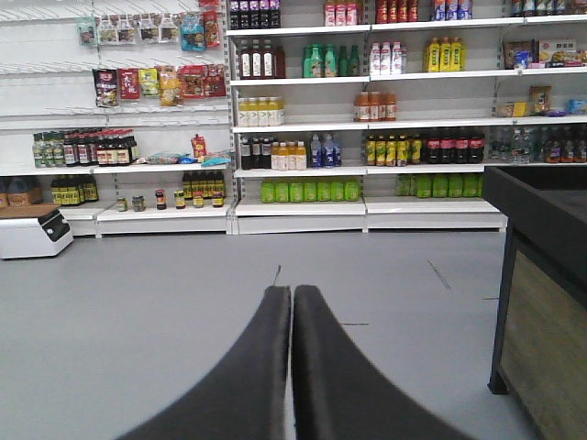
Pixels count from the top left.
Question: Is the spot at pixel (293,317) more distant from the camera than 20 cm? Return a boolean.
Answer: false

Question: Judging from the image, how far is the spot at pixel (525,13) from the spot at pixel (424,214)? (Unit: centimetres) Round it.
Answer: 135 cm

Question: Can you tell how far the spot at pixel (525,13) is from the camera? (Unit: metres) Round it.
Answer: 2.75 m

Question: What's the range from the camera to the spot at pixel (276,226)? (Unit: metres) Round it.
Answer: 3.05 m

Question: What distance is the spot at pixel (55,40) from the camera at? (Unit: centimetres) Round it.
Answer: 313 cm

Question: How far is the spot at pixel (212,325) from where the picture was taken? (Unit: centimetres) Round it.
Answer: 194 cm

